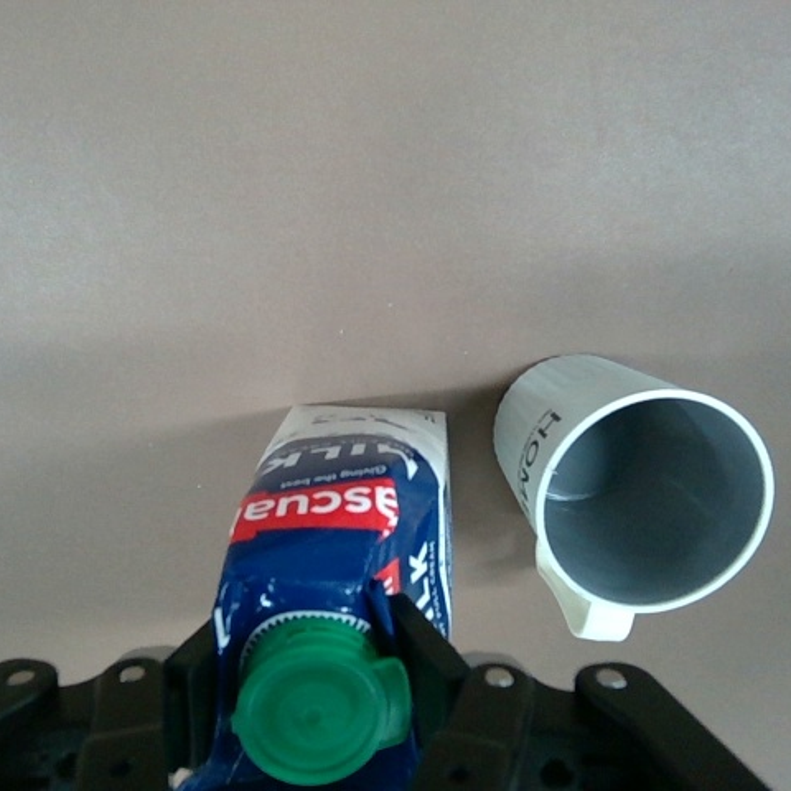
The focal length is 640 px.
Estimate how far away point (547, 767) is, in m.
0.10
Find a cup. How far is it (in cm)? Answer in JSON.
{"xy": [640, 477], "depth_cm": 29.8}
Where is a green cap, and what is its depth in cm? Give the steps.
Location: (323, 701)
Edge pixels: (243, 744), (379, 657)
Span in the image = sqrt((379 - 243)^2 + (744 - 657)^2) = 161 px
Physical span: about 3.0 cm
Depth = focal length * physical span / span in the image = 640 * 3.0 / 161 = 11.9 cm
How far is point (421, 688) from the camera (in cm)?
11.3
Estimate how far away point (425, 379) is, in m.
0.31
